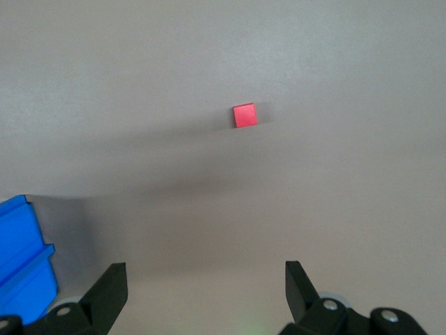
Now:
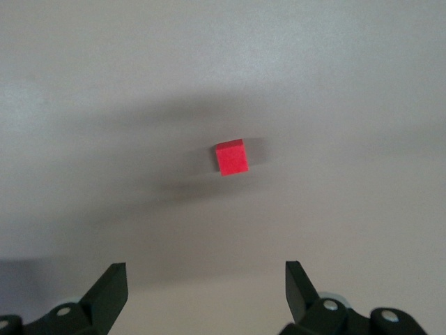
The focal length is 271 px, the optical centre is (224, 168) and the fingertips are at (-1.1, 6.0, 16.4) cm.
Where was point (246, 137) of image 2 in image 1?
[256, 101]
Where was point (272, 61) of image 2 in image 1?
[277, 45]
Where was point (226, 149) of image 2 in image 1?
[241, 107]
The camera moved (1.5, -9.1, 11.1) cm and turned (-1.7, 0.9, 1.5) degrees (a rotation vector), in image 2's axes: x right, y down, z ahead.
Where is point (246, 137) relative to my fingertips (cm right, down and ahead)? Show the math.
In image 1: (256, 101)
Lens distortion: small
With the camera's turn undone = (256, 101) rotated by (1.7, -0.9, -1.5) degrees = (250, 92)
Disparity in y = 92 - 137 = -45 px
Pixels from centre = 92 - 168 = -76 px
Depth = (focal length * move down - pixels from centre * move ahead) / disparity = (271 * (-9.1) - (-76) * 11.1) / (-45) = (-2466.1 - (-843.6)) / (-45) = -1622.5 / (-45) = 36.1 cm
Right of the camera = (x - centre x) * depth / focal length = (246 - 224) * 36.1 / 271 = 2.9 cm
Down from the camera = (y - centre y) * depth / focal length = (137 - 168) * 36.1 / 271 = -4.1 cm
From the fingertips = (right, down, depth) - fingertips = (2.9, -4.1, 36.1) - (-1.1, 6.0, 16.4) = (4.0, -10.1, 19.7) cm
Would closing now pinch that exact spot? no
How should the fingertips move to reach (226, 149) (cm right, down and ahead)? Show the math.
In image 1: (241, 107)
Lens distortion: small
With the camera's turn undone = (241, 107) rotated by (1.7, -0.9, -1.5) degrees = (235, 98)
Disparity in y = 98 - 149 = -51 px
Pixels from centre = 98 - 168 = -70 px
Depth = (focal length * move down - pixels from centre * move ahead) / disparity = (271 * (-9.1) - (-70) * 11.1) / (-51) = (-2466.1 - (-777)) / (-51) = -1689.1 / (-51) = 33.1 cm
Right of the camera = (x - centre x) * depth / focal length = (226 - 224) * 33.1 / 271 = 0.2 cm
Down from the camera = (y - centre y) * depth / focal length = (149 - 168) * 33.1 / 271 = -2.3 cm
From the fingertips = (right, down, depth) - fingertips = (0.2, -2.3, 33.1) - (-1.1, 6.0, 16.4) = (1.3, -8.3, 16.7) cm
Would closing now pinch that exact spot? no
